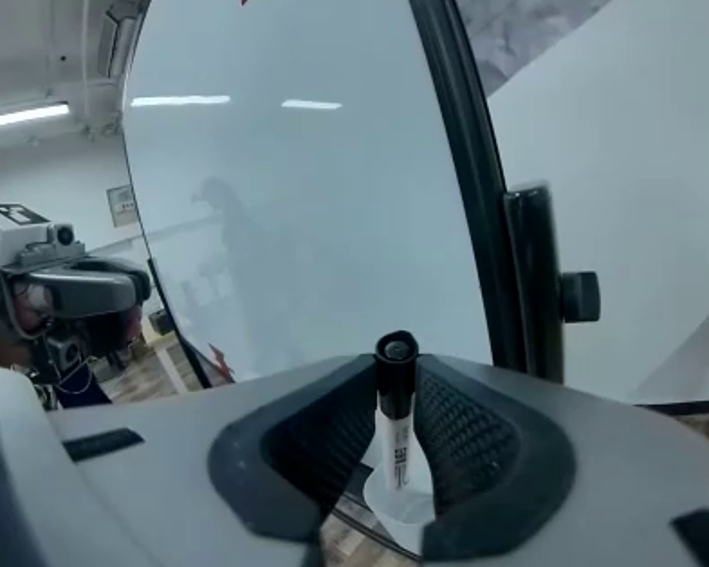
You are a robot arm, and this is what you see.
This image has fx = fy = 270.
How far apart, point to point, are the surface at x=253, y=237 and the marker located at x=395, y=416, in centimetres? A string stretched from the surface at x=253, y=237 to the marker located at x=395, y=416 would measure 23.5 cm.
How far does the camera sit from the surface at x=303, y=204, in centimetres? The estimated depth of the surface at x=303, y=204 from the camera is 20.9 cm.
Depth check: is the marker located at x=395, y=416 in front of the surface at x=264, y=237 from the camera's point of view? Yes
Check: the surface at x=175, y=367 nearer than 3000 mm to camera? Yes
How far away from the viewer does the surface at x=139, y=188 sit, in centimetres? The surface at x=139, y=188 sits 73.0 cm from the camera.
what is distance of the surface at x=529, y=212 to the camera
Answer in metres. The estimated depth of the surface at x=529, y=212 from the camera is 0.095 m.
